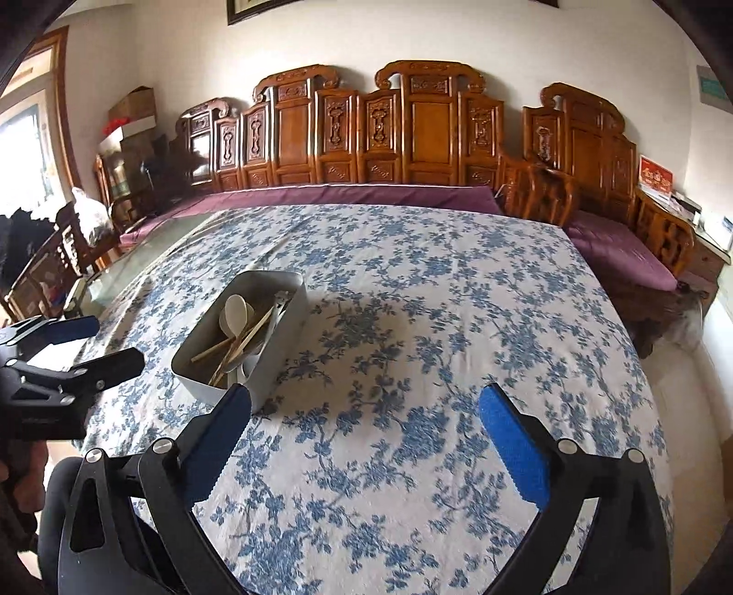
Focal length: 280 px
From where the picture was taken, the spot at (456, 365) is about 325 mm away.
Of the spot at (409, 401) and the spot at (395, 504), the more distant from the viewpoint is the spot at (409, 401).
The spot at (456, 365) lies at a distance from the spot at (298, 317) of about 214 mm.
